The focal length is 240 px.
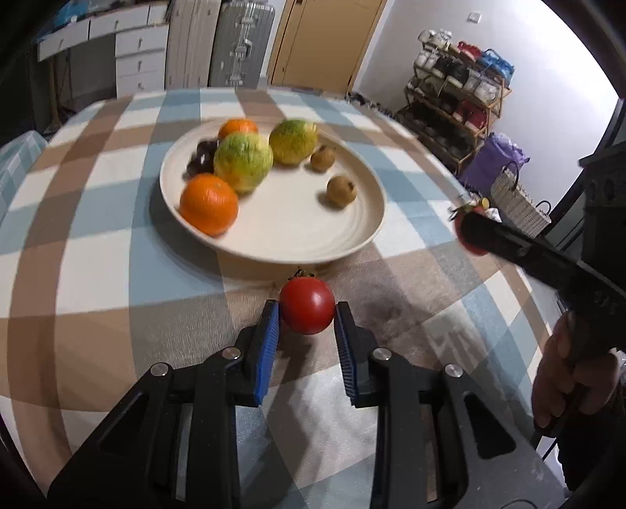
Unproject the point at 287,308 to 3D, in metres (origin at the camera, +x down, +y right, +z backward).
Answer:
(0.031, -0.010, -0.117)

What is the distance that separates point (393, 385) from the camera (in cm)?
6.2

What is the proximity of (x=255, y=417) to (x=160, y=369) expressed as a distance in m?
0.07

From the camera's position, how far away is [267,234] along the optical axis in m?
0.18

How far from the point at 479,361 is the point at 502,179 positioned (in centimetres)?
109.5

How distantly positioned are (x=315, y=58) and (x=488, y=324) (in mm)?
2564

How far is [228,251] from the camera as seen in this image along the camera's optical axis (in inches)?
5.33

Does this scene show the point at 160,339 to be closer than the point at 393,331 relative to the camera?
Yes

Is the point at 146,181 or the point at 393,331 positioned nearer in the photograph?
the point at 393,331

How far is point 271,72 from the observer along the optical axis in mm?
1846

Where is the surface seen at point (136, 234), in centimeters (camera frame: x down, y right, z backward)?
(-0.8, -12.9, -14.9)

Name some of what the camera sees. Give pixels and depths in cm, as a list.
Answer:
- shoe rack [454, 106]: 121.7 cm
- red tomato [307, 304]: 11.4 cm
- cream plate [297, 235]: 18.7 cm

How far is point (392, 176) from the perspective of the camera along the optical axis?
0.993 ft

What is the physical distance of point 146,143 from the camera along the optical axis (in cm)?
21.7

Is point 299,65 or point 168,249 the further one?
point 299,65

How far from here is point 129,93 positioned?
3.367 ft

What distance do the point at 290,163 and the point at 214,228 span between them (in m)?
0.12

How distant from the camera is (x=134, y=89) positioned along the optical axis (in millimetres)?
1021
